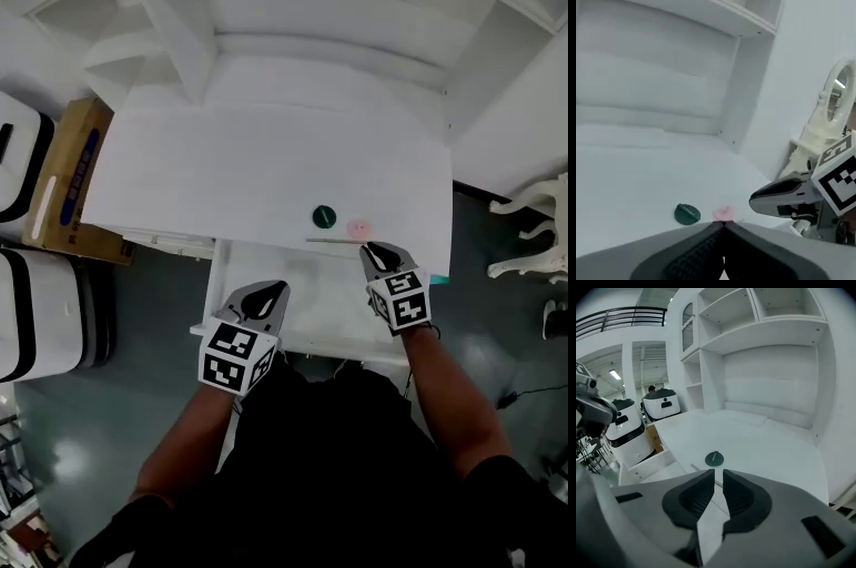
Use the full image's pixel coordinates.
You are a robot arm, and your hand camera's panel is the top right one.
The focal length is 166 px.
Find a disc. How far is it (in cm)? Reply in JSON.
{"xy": [687, 214], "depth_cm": 31.8}
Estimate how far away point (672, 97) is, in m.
0.717
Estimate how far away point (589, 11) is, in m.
0.429
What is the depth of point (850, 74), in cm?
134.3
